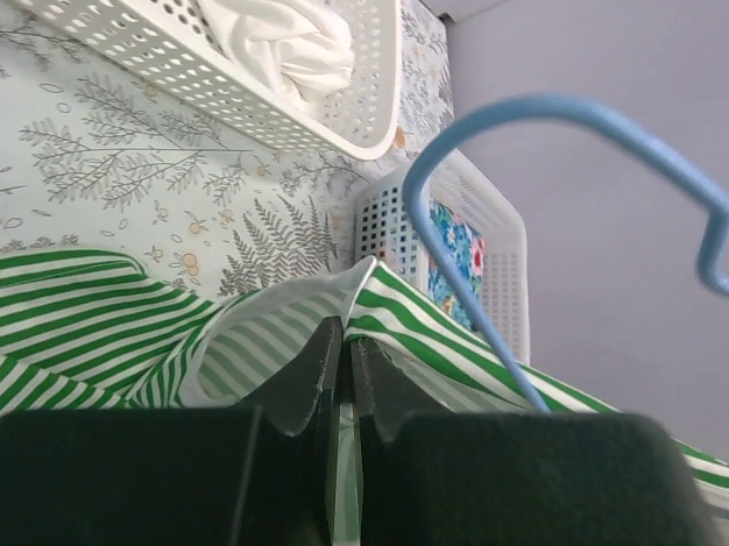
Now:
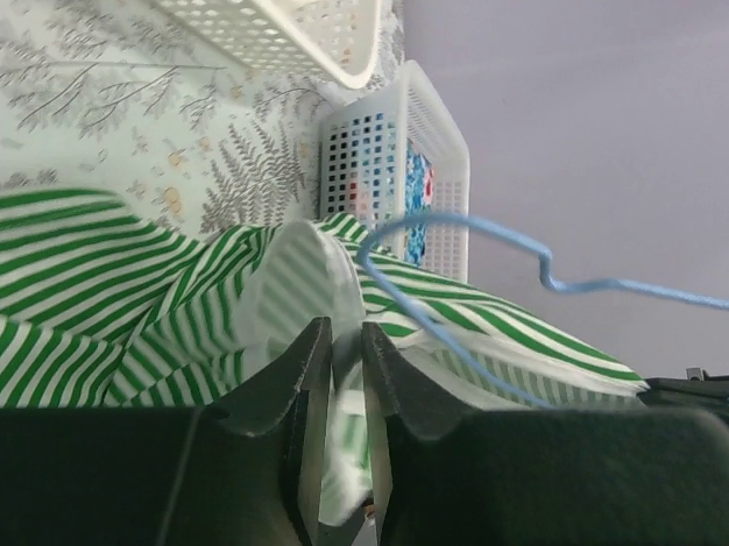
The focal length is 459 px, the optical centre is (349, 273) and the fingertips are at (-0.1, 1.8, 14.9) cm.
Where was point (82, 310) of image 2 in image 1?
[87, 359]
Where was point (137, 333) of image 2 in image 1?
[138, 387]
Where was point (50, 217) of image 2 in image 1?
[63, 273]
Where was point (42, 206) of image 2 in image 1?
[58, 264]
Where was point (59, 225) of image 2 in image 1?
[72, 280]
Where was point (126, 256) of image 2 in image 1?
[135, 312]
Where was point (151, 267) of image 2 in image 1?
[160, 323]
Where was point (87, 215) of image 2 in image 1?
[97, 272]
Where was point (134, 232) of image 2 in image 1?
[142, 289]
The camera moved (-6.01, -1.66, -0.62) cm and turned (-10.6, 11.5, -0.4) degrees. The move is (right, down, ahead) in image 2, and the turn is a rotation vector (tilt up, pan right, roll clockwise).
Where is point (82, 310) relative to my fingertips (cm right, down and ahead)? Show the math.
In image 1: (87, 359)
Lens distortion: small
Without the rotation = (87, 359) rotated by (10.6, -11.5, 0.4) degrees = (-47, 277)
Shift in x = -47 - 82 = -129 px
Pixels from centre = -47 - 349 = -396 px
Depth = (focal length * move right - pixels from centre * move ahead) / shift = (459 * (-6.01) - (-396) * (-0.62)) / (-129) = (-2758.59 - 245.52) / (-129) = -3004.11 / (-129) = 23.3 cm
Right of the camera ≈ -13.8 cm
Down from the camera ≈ 1.9 cm
From the fingertips = (right, down, depth) - fingertips = (-13.8, 1.9, 23.3) - (-0.1, 1.8, 14.9) = (-13.7, 0.1, 8.4) cm
Between the fingers? no
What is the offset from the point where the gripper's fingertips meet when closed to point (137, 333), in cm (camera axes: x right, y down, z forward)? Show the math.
In image 1: (138, 387)
Lens distortion: small
Without the rotation = (138, 387) rotated by (10.6, -11.5, 0.4) degrees = (21, 306)
Shift in x = 21 - 137 = -116 px
Pixels from centre = 21 - 349 = -328 px
Depth = (focal length * move right - pixels from centre * move ahead) / shift = (459 * (-6.01) - (-328) * (-0.62)) / (-116) = (-2758.59 - 203.36) / (-116) = -2961.95 / (-116) = 25.5 cm
Right of the camera = (x - centre x) * depth / focal length = (137 - 349) * 25.5 / 459 = -11.8 cm
Down from the camera = (y - centre y) * depth / focal length = (333 - 273) * 25.5 / 459 = 3.3 cm
From the fingertips = (right, down, depth) - fingertips = (-11.8, 3.3, 25.5) - (-0.1, 1.8, 14.9) = (-11.7, 1.5, 10.6) cm
Between the fingers? no
